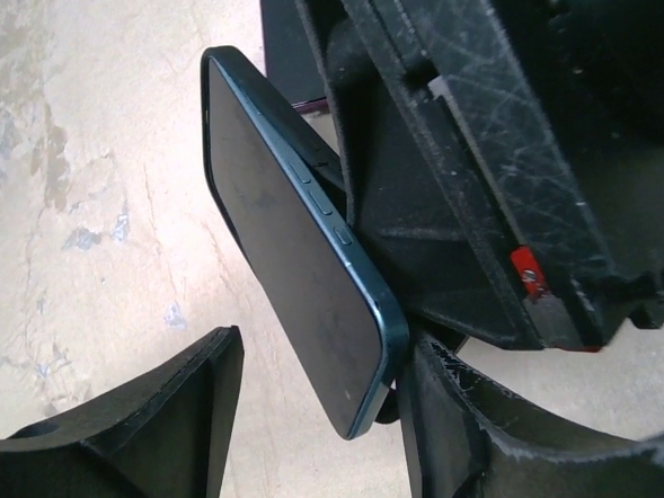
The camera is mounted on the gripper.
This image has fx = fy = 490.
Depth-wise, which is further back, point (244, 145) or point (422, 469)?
My answer is point (244, 145).
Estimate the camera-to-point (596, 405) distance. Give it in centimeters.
It's about 19.3 centimeters away.
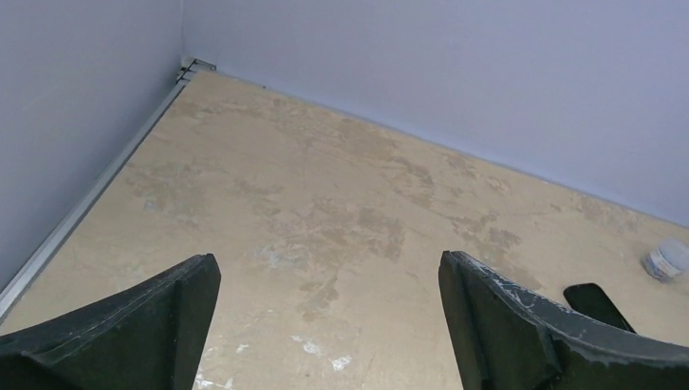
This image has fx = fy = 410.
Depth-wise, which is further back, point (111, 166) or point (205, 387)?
My answer is point (111, 166).
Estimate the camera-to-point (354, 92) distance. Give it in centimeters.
It's about 76.4 centimeters away.
